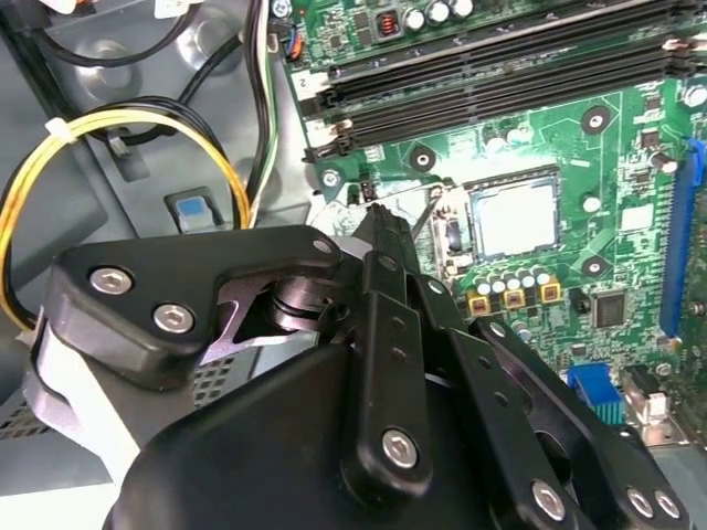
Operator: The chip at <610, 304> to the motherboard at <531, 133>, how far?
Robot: approx. 10.6 cm
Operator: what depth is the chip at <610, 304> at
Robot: approx. 23.0 cm
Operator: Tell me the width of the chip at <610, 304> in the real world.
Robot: approx. 1.6 cm
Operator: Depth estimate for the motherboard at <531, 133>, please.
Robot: approx. 19.1 cm
